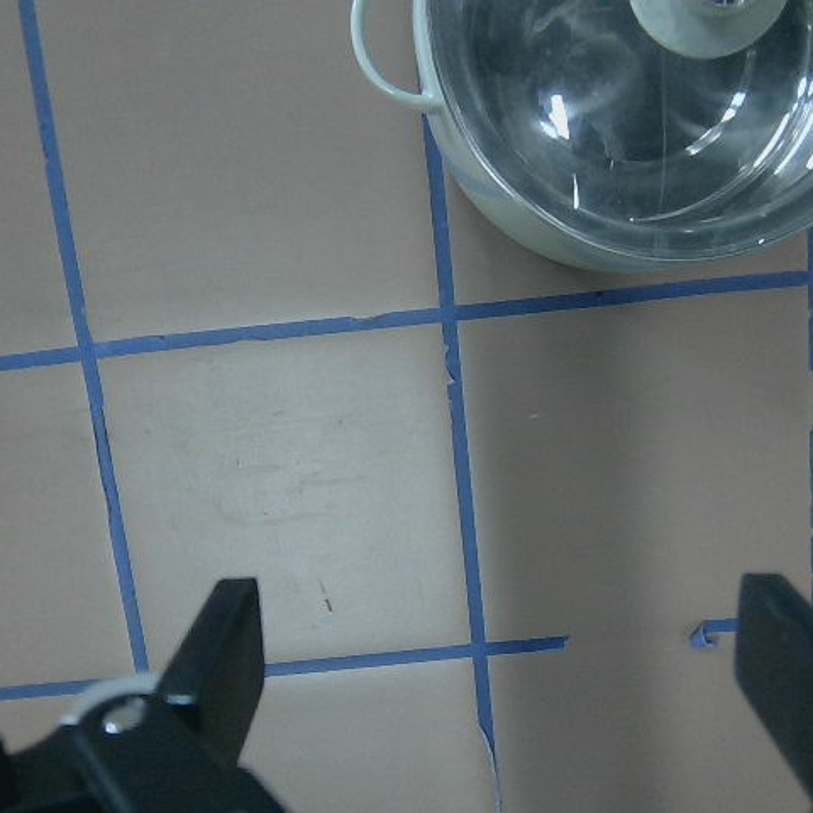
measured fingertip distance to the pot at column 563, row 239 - 27 cm
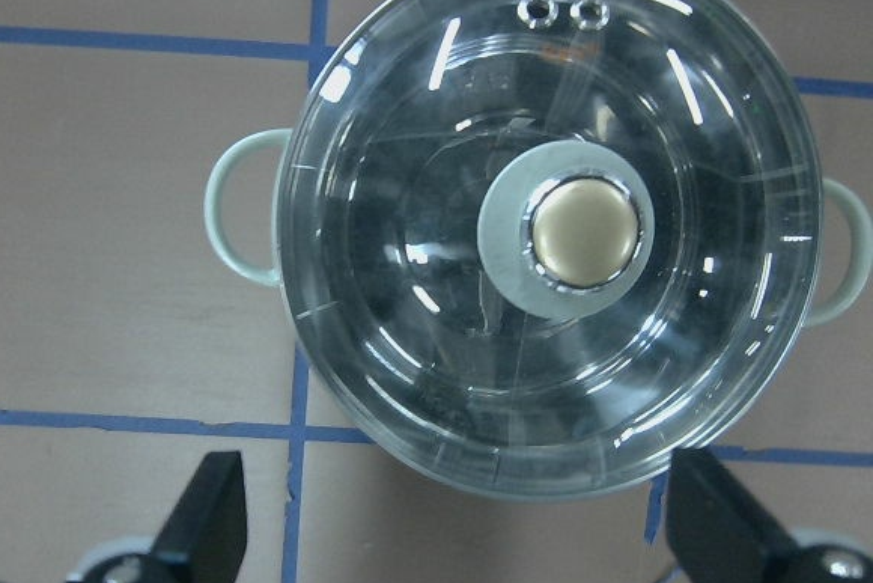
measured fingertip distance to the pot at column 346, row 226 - 20 cm
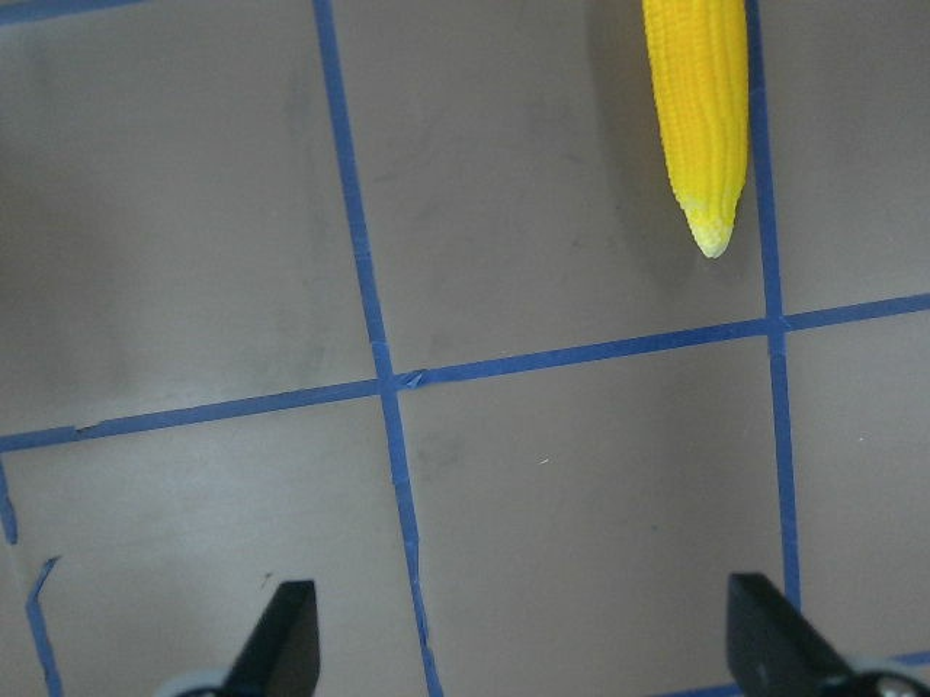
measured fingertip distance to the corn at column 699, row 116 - 28 cm
